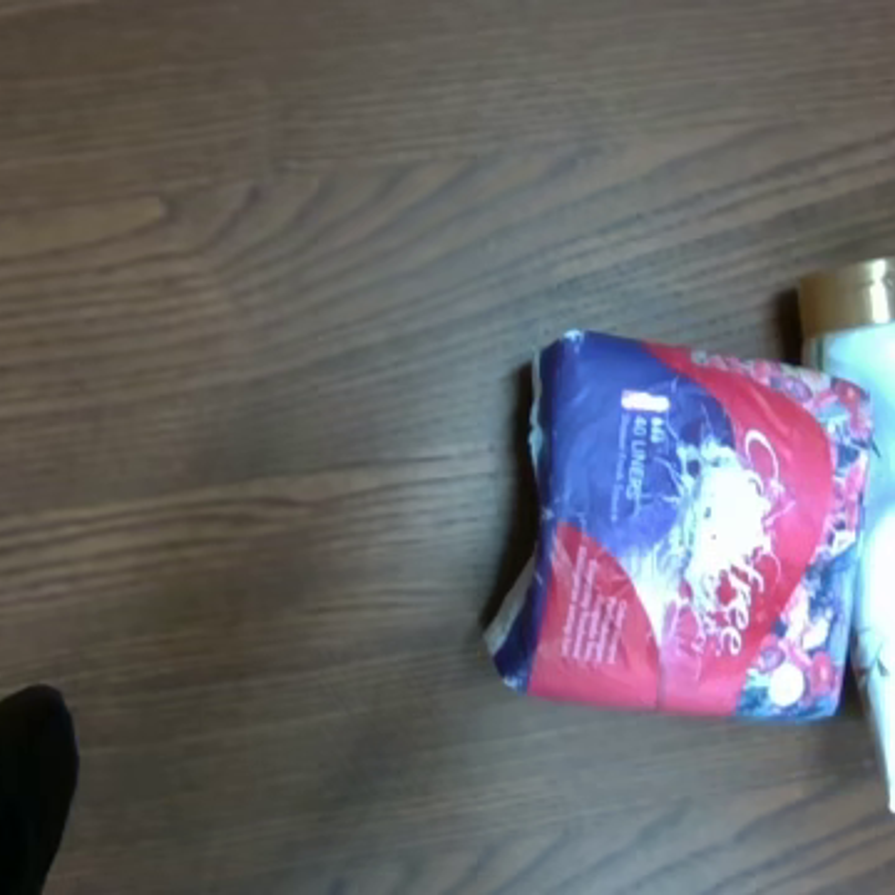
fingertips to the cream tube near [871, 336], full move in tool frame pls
5.9 in to the right, 1.0 in down, 9.0 in forward

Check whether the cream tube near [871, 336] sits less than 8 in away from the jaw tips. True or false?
false

